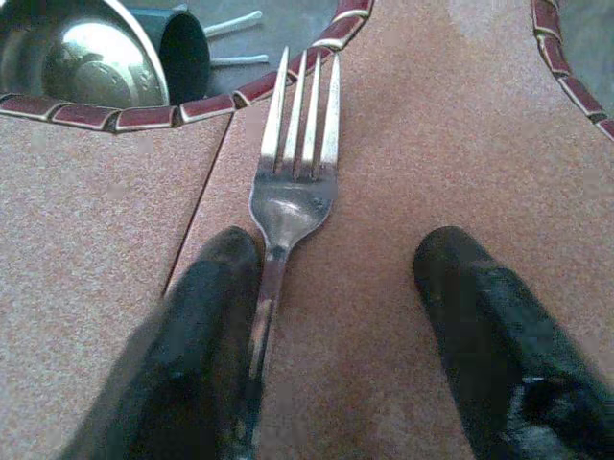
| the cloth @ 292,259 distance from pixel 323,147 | not in view |
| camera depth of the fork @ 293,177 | 4.4 in |
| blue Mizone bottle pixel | no blue Mizone bottle visible |
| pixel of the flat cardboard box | not in view |
